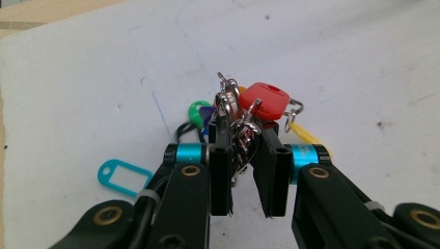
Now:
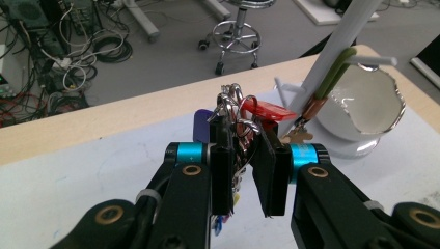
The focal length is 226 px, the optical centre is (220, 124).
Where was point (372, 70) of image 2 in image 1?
out of view
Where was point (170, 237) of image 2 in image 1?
on the gripper
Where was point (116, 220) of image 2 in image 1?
on the gripper
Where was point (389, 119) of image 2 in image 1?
out of view
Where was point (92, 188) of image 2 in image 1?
[173, 35]
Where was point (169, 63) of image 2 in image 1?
out of view
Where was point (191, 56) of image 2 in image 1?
out of view
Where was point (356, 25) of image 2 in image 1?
out of view
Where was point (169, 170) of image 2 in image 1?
on the gripper
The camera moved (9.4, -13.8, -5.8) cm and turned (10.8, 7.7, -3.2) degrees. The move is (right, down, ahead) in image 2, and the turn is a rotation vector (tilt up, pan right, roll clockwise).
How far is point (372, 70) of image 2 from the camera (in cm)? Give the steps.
Same point in image 1: out of view, so can't triangulate
Estimated depth ≈ 36.6 cm
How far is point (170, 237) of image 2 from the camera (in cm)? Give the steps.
Same point in image 1: it moves with the camera, so can't triangulate
Estimated depth ≈ 4.7 cm
